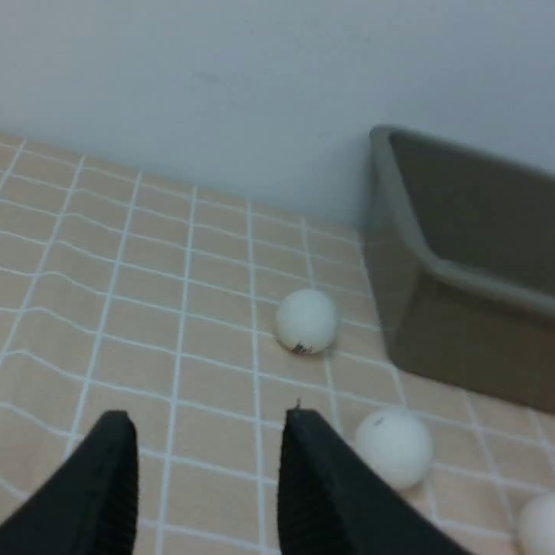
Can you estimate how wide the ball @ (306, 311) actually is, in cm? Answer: 3.8 centimetres
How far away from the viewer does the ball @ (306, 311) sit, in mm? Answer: 424 millimetres
